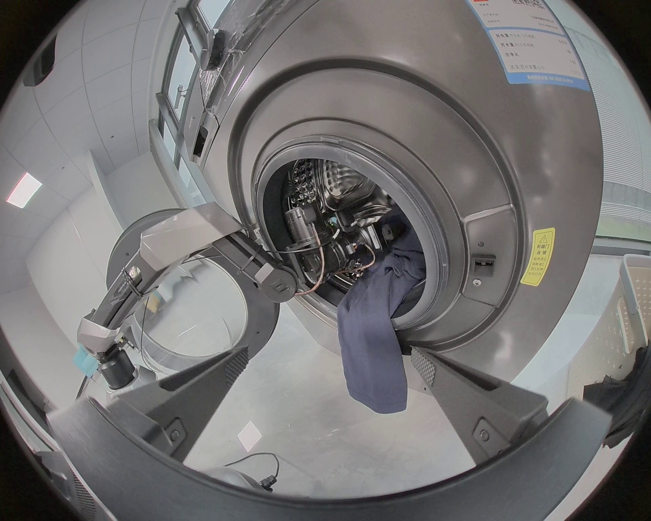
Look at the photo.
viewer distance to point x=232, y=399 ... 586 mm.
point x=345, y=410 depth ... 425 mm.
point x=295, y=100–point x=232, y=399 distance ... 969 mm.
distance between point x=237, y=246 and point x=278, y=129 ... 161 mm.
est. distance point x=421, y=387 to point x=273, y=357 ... 613 mm.
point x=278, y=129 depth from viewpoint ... 167 mm.
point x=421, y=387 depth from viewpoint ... 352 mm.
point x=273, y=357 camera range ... 717 mm.
